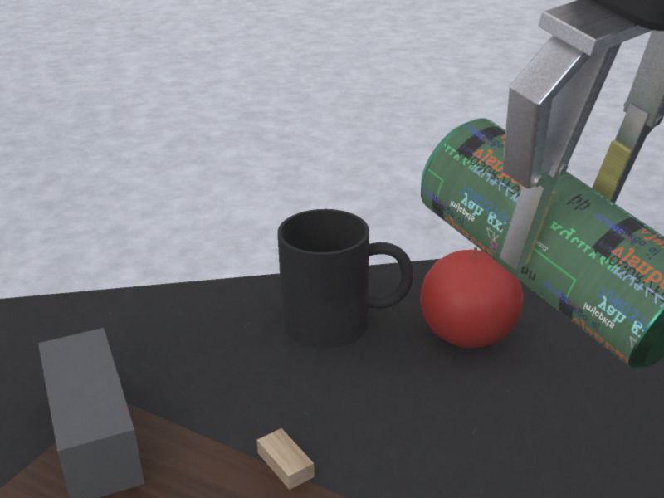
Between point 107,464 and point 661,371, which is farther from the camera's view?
point 661,371

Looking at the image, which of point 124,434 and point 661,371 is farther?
point 661,371

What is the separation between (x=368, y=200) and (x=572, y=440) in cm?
164.2

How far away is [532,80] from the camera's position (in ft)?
0.923

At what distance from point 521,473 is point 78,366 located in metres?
0.318

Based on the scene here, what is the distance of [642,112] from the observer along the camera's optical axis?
35.5 centimetres

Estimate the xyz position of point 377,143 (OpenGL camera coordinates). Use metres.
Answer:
(0.139, 0.326, -2.528)

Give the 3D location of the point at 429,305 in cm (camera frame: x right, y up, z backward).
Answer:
(7.7, -4.5, -65.3)

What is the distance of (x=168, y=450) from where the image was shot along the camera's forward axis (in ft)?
1.904

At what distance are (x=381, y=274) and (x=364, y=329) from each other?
9.3 centimetres

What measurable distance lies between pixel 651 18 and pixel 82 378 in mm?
443

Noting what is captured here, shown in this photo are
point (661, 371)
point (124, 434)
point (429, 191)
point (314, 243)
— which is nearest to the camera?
point (429, 191)

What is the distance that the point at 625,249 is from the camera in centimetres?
34.0

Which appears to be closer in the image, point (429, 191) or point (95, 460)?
point (429, 191)

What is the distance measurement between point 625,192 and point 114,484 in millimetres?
1943

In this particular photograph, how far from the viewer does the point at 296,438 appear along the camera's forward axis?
590 millimetres

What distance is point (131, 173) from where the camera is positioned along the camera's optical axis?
2.370 meters

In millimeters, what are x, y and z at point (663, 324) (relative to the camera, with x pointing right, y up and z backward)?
(132, -30, -327)

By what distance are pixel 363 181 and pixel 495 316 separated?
5.529 feet

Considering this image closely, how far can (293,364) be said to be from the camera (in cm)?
66.1

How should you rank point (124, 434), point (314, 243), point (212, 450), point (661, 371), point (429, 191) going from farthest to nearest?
point (314, 243), point (661, 371), point (212, 450), point (124, 434), point (429, 191)

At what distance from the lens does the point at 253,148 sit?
2.509 meters

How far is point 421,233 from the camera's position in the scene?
2046 mm
